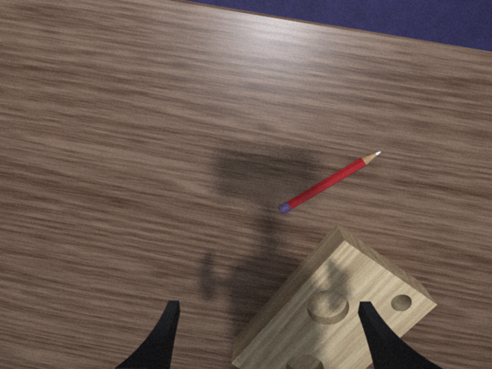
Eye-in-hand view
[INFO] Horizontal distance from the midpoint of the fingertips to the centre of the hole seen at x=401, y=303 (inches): 4.9 inches
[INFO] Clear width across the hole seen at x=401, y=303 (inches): 0.6 inches
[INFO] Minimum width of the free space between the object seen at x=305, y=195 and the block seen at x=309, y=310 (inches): 1.3 inches
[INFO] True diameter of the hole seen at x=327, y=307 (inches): 1.3 inches
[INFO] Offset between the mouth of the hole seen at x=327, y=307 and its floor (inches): 0.3 inches
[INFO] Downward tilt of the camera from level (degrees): 72 deg
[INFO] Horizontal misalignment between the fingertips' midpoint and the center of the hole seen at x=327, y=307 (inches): 3.5 inches
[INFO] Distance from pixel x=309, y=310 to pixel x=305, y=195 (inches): 3.9 inches
